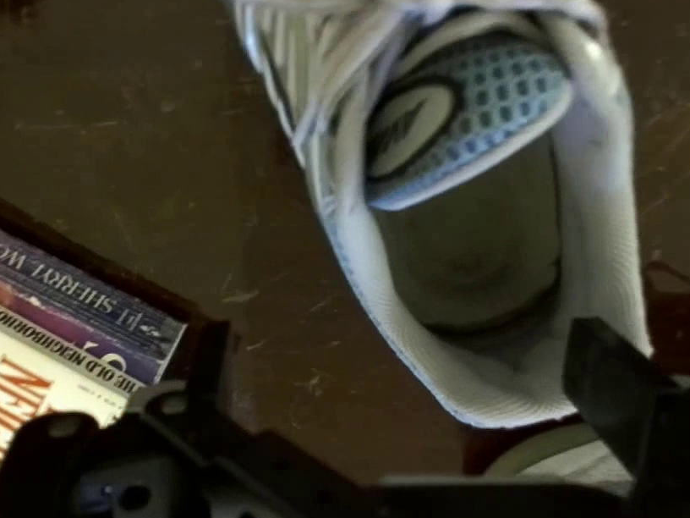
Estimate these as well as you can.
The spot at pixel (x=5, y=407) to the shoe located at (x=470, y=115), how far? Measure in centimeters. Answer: Straight line: 21.6 centimeters.
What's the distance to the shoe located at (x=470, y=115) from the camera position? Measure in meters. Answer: About 0.131 meters.
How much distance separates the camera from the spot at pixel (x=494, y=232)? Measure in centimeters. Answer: 24.1 centimeters, roughly.
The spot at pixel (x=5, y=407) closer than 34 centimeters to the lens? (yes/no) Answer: Yes.
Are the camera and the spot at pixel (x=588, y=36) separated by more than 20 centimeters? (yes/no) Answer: No.
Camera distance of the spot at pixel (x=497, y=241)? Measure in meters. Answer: I'd estimate 0.242 meters.
